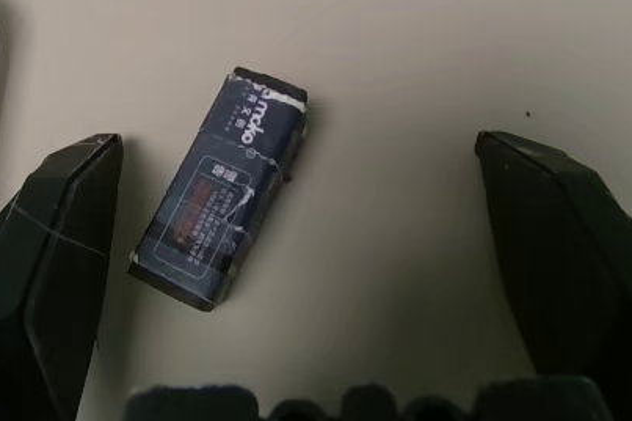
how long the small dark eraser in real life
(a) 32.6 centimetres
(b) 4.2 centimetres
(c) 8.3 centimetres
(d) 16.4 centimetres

(b)

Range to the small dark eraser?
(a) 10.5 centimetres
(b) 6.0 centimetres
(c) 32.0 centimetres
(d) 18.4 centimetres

(a)

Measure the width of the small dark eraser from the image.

1.7 centimetres

